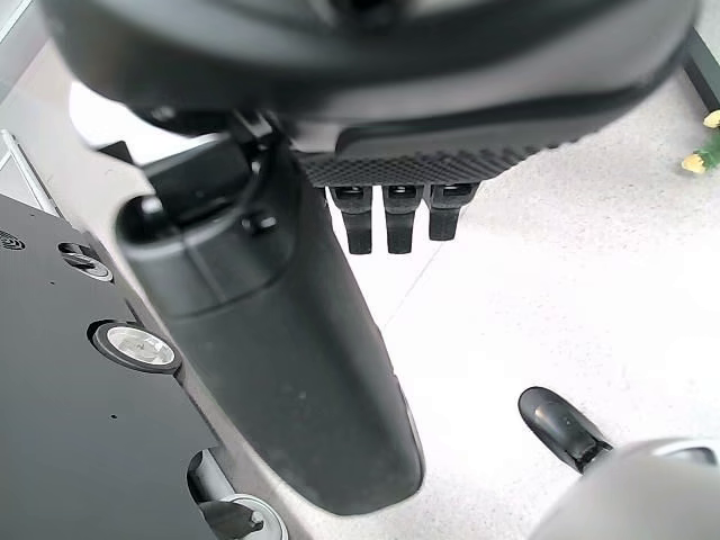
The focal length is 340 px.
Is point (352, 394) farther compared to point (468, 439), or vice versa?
point (468, 439)

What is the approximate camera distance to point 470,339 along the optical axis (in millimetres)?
575

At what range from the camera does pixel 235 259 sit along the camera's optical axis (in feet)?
0.200

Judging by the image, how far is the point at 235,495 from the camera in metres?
0.517

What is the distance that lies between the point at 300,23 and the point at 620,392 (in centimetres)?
61.7

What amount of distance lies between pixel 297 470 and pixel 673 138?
2.250ft

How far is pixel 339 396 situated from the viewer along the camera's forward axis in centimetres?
8.2

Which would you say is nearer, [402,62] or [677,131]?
[402,62]

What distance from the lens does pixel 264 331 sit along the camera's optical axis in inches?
2.68

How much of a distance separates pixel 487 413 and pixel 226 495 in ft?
1.388

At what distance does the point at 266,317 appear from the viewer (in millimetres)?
67

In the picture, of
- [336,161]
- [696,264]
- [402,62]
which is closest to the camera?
[402,62]

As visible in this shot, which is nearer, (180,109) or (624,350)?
(180,109)

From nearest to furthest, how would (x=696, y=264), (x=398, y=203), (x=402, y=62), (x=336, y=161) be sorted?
1. (x=402, y=62)
2. (x=336, y=161)
3. (x=398, y=203)
4. (x=696, y=264)

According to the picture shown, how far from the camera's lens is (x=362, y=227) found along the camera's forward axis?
15.0 centimetres

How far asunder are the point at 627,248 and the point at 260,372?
608 millimetres

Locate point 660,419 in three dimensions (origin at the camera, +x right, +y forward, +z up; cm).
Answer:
(41.4, 46.2, -19.1)

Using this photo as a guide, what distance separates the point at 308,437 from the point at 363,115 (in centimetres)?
7.3

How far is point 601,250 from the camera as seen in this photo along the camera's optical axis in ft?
1.704

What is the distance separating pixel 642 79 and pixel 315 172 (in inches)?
2.50

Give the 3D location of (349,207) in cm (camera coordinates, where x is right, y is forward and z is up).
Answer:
(-0.4, 12.9, 2.8)

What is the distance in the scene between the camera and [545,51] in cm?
5.0

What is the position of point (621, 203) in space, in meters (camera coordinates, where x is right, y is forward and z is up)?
(0.399, 0.517, 0.117)
